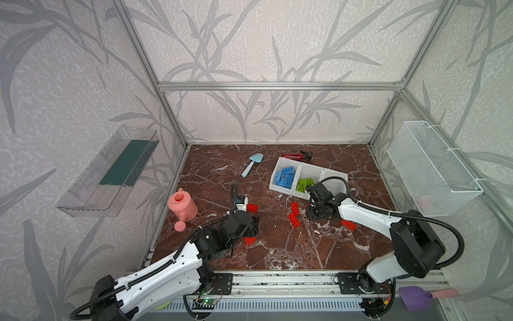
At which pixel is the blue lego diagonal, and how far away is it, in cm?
(278, 174), 104.5 cm
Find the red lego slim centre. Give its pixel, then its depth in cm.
(293, 219), 89.4 cm
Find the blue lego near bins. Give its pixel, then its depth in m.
(287, 177), 1.016 m
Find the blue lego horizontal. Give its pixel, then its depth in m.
(290, 169), 1.044 m
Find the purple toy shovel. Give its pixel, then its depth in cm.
(416, 298), 71.5 cm
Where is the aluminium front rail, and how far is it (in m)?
(263, 284), 0.764 m
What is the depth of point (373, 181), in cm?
105.9
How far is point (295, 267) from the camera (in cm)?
79.1
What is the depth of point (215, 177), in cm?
107.3
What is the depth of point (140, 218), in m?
0.872
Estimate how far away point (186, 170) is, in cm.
110.8
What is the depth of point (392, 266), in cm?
53.7
